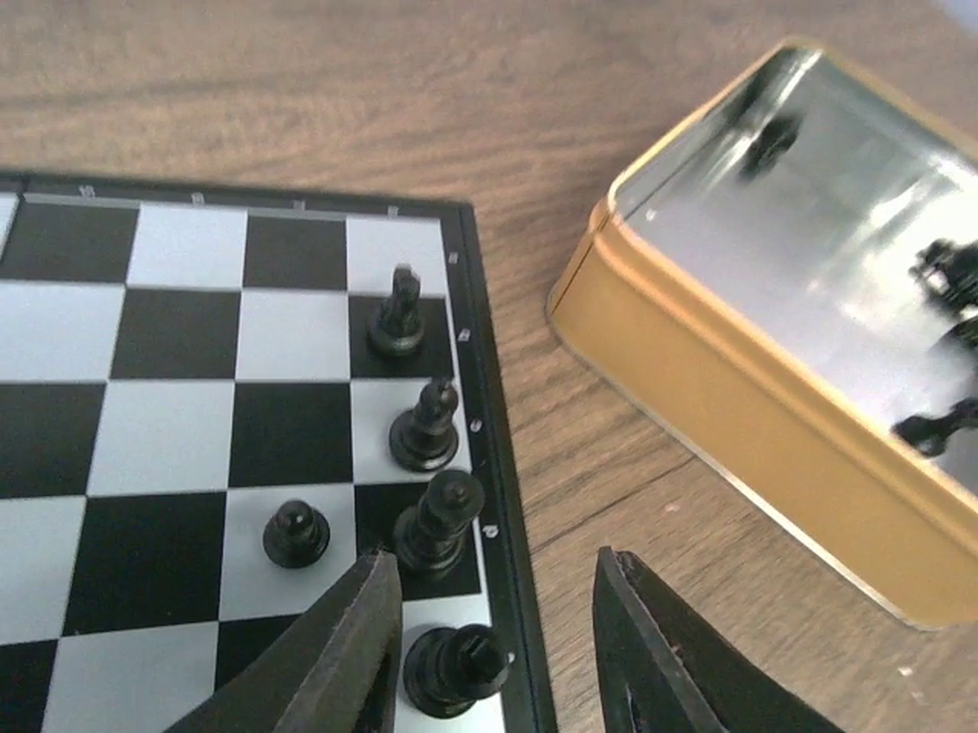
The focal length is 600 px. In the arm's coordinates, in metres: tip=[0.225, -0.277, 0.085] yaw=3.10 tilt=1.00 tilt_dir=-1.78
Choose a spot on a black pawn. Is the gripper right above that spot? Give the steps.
Black pawn: at (297, 533)
Where the gripper would land: (457, 622)
Gap right in the image ≈ -0.035 m
Gap up in the image ≈ 0.020 m
Image right, in the arm's axes = (cos(yaw), sin(yaw)) = (cos(3.10), sin(3.10)) = (-0.999, 0.042)
Image up, in the arm's axes = (-sin(yaw), cos(yaw)) = (-0.042, -0.999)
Move = gap right × image right + gap up × image up = -0.035 × (-0.999, 0.042) + 0.020 × (-0.042, -0.999) = (0.034, -0.021) m
New position = tip + move = (0.225, -0.277) + (0.034, -0.021) = (0.259, -0.298) m
Length of the move = √(0.034² + (-0.021)²) = 0.040 m
Lined up (within 0.02 m)? 0.040 ≥ 0.02, so no
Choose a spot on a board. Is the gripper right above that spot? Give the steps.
Board: at (194, 382)
Where the gripper would land: (457, 622)
Gap right in the image ≈ -0.070 m
Gap up in the image ≈ 0.063 m
Image right, in the arm's axes = (cos(yaw), sin(yaw)) = (cos(3.10), sin(3.10)) = (-0.999, 0.042)
Image up, in the arm's axes = (-sin(yaw), cos(yaw)) = (-0.042, -0.999)
Move = gap right × image right + gap up × image up = -0.070 × (-0.999, 0.042) + 0.063 × (-0.042, -0.999) = (0.067, -0.066) m
New position = tip + move = (0.225, -0.277) + (0.067, -0.066) = (0.292, -0.343) m
Length of the move = √(0.067² + (-0.066)²) = 0.094 m
Lined up (within 0.02 m)? 0.094 ≥ 0.02, so no
